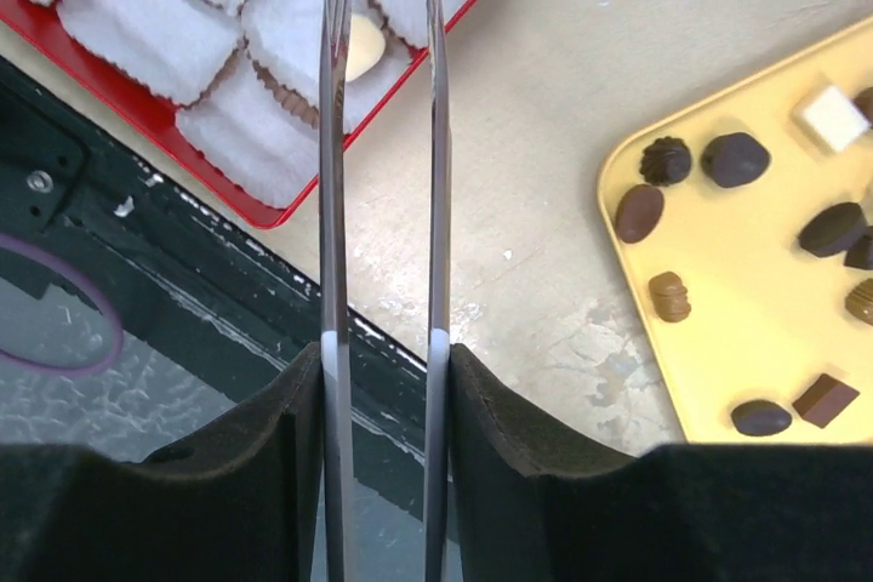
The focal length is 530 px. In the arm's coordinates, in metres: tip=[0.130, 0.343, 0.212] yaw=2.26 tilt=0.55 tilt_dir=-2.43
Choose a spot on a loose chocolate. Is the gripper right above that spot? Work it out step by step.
Loose chocolate: at (639, 212)
Where the gripper would land: (394, 216)
Gap right in the image ≈ 0.148 m
Gap up in the image ≈ 0.008 m
Image right, in the arm's axes = (cos(yaw), sin(yaw)) = (cos(2.26), sin(2.26)) = (-0.636, 0.772)
Image up, in the arm's axes = (-sin(yaw), cos(yaw)) = (-0.772, -0.636)
Move = gap right * image right + gap up * image up = 0.148 * (-0.636, 0.772) + 0.008 * (-0.772, -0.636) = (-0.100, 0.109) m
New position = tip + move = (0.130, 0.343) + (-0.100, 0.109) = (0.030, 0.452) m
Distance to move = sqrt((-0.100)^2 + 0.109^2) = 0.148 m
Lined up (within 0.02 m)? 0.148 >= 0.02, so no
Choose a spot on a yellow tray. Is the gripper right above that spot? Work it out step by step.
Yellow tray: at (718, 243)
Where the gripper would land: (394, 216)
Gap right in the image ≈ 0.211 m
Gap up in the image ≈ -0.016 m
Image right, in the arm's axes = (cos(yaw), sin(yaw)) = (cos(2.26), sin(2.26)) = (-0.636, 0.772)
Image up, in the arm's axes = (-sin(yaw), cos(yaw)) = (-0.772, -0.636)
Move = gap right * image right + gap up * image up = 0.211 * (-0.636, 0.772) + (-0.016) * (-0.772, -0.636) = (-0.122, 0.173) m
New position = tip + move = (0.130, 0.343) + (-0.122, 0.173) = (0.008, 0.516) m
Distance to move = sqrt((-0.122)^2 + 0.173^2) = 0.212 m
Lined up (within 0.02 m)? 0.212 >= 0.02, so no
